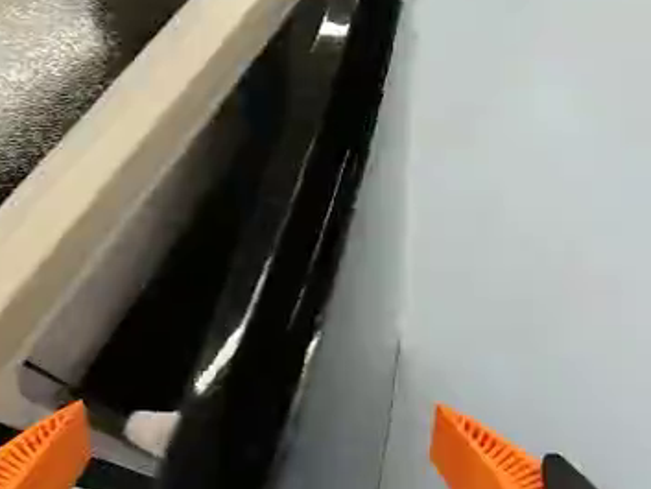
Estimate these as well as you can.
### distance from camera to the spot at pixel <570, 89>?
~144.3 centimeters

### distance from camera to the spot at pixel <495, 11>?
~172.7 centimeters

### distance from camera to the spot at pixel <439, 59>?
~161.7 centimeters

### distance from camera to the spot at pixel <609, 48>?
~153.0 centimeters

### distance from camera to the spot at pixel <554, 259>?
~109.1 centimeters

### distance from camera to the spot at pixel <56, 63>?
~28.2 centimeters

